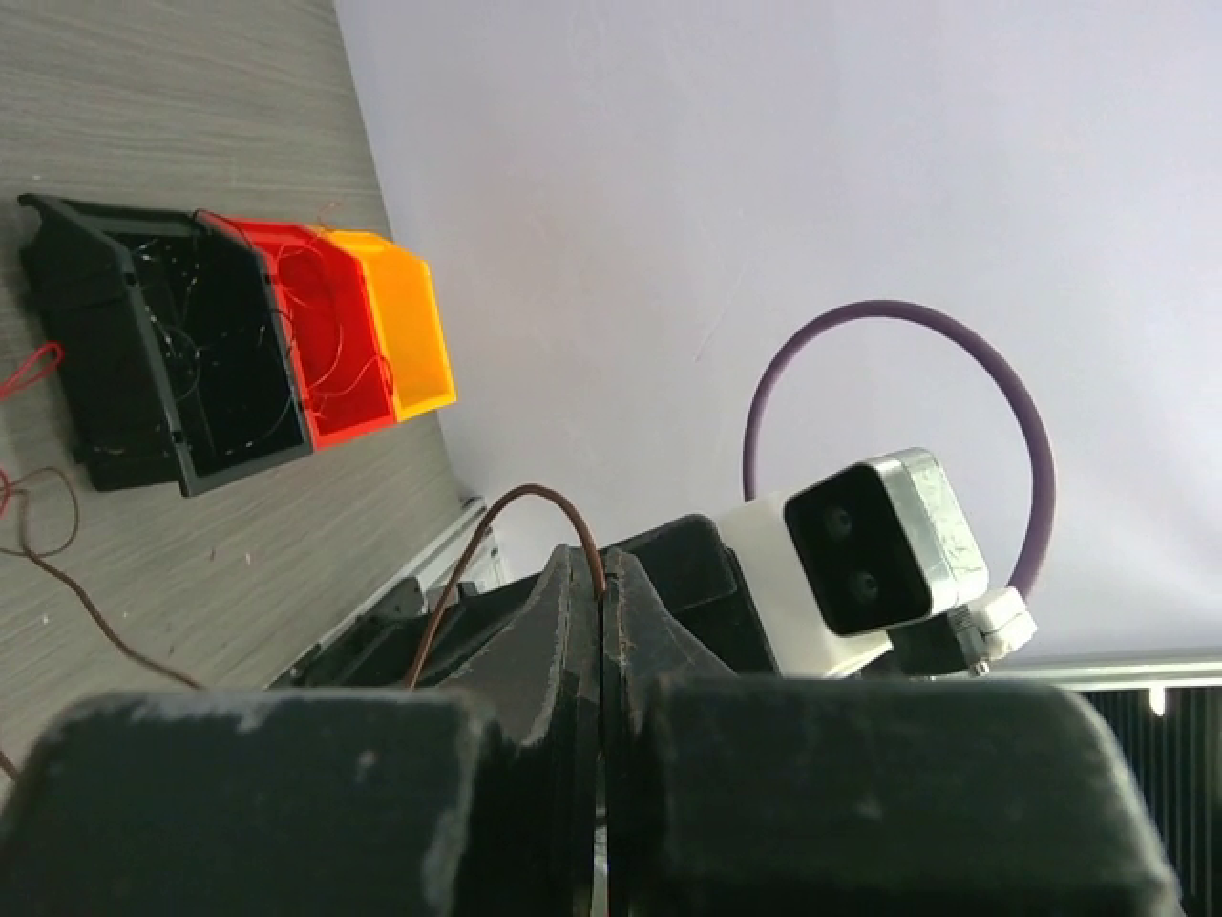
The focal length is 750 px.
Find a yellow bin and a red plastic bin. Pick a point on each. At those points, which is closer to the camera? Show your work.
Yellow bin: pixel (396, 276), depth ~ 73.2 cm
Red plastic bin: pixel (340, 371), depth ~ 62.9 cm
Comparison: 62.9 < 73.2
Closer: red plastic bin
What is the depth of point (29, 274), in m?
0.426
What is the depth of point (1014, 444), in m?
0.809
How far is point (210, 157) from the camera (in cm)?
58.1
